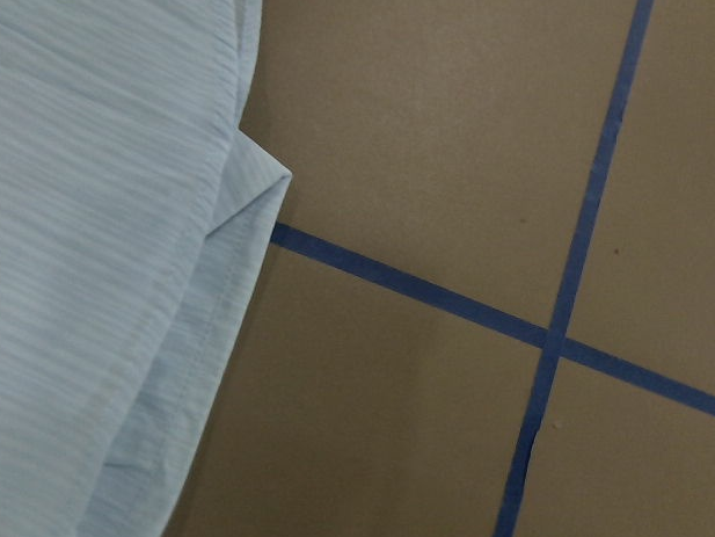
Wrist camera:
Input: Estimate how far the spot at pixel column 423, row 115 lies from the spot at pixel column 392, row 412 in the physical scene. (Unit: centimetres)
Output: 15.4 centimetres
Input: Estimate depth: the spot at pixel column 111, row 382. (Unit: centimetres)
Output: 23.0 centimetres
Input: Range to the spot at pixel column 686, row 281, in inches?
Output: 11.9 inches
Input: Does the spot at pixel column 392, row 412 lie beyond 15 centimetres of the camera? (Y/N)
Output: Y
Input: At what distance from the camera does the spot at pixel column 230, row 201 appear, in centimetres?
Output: 25.2 centimetres
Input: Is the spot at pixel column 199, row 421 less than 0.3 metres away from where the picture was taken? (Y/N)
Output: Y
